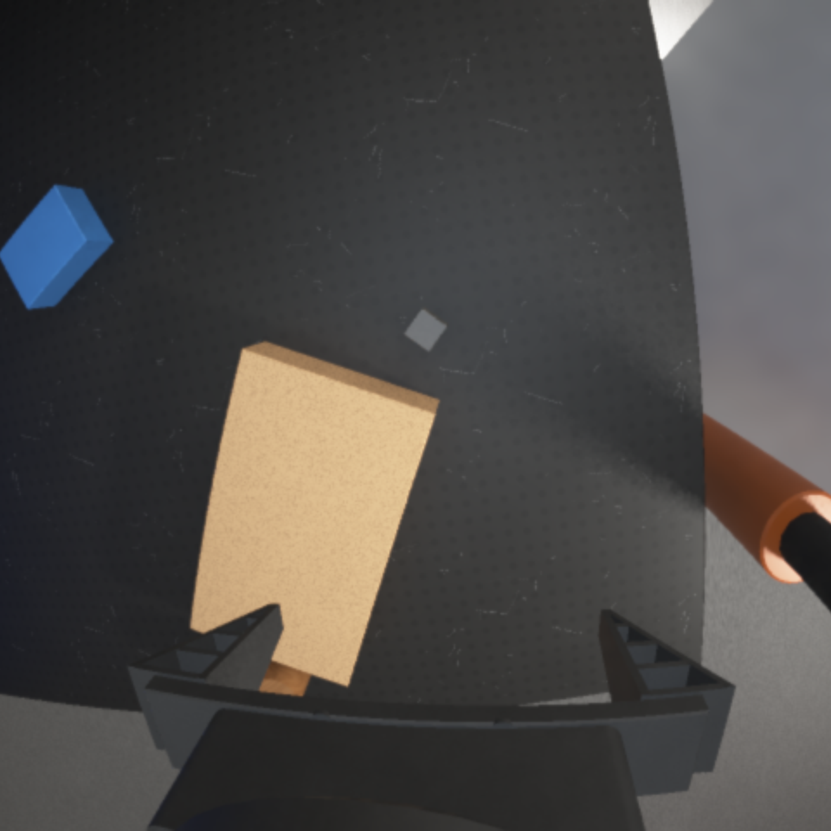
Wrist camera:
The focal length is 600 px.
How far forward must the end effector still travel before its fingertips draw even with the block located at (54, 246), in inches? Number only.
10.3
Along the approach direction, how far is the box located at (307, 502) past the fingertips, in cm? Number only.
26.1
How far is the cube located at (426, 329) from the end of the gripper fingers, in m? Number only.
0.296
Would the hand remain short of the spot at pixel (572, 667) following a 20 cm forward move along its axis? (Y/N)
Y
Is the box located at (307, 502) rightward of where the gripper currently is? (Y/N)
N
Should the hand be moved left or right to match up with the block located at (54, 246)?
left
